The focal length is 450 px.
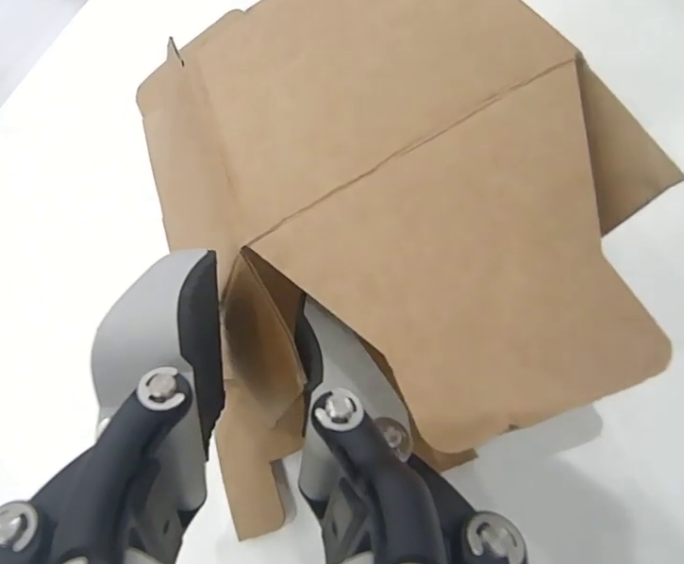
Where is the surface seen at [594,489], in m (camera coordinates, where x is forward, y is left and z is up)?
(0.123, -0.063, -0.052)

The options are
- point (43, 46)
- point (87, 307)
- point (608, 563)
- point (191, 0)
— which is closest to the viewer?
point (608, 563)

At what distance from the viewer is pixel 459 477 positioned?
133 millimetres

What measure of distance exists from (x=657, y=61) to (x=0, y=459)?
1.043 ft

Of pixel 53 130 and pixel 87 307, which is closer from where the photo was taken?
pixel 87 307

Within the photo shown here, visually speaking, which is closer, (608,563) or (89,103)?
(608,563)

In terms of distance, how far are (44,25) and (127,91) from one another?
7.375 feet

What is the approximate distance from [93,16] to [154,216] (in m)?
0.219

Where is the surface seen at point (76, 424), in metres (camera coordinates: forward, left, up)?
(0.186, 0.121, -0.066)

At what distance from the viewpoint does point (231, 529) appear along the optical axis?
0.145 meters

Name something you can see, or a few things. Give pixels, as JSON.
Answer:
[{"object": "carton", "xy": [404, 173]}]

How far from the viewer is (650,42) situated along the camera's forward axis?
6.46 inches

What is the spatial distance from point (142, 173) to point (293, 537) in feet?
0.636

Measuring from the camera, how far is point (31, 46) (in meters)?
1.804

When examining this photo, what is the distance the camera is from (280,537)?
5.46 inches

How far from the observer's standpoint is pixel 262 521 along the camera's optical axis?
0.138 m

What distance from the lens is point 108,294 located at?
0.690 ft

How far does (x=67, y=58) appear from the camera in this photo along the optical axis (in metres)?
0.310
